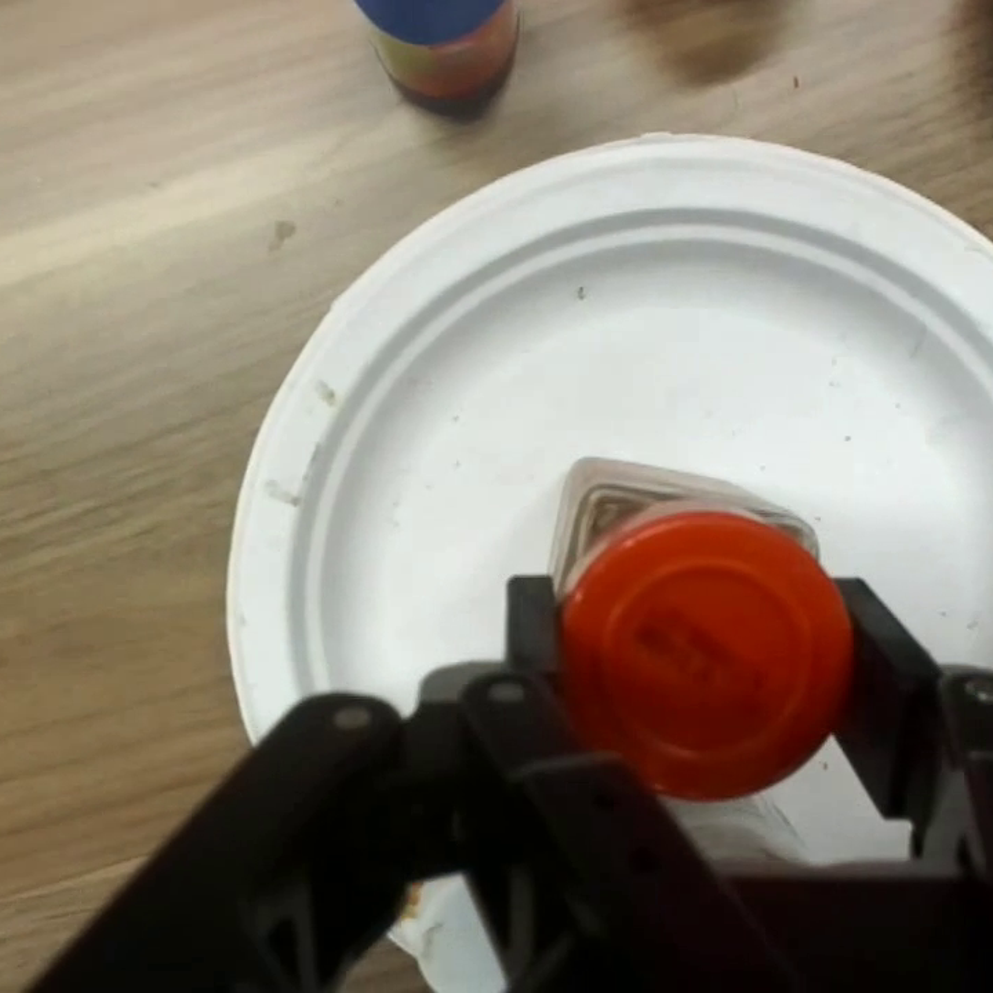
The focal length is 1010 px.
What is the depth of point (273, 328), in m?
0.25
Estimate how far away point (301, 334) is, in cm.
25.4
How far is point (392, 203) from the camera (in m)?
0.25
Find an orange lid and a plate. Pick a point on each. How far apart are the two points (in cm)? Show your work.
Orange lid: at (705, 618), depth ≈ 14.6 cm
Plate: at (694, 305), depth ≈ 24.9 cm
Offset across the image ≈ 6.8 cm
Depth offset = 24.9 - 14.6 = 10.3 cm
Straight-line distance = √(offset across the image² + depth offset²) = √(6.8² + 10.3²) = 12.3 cm
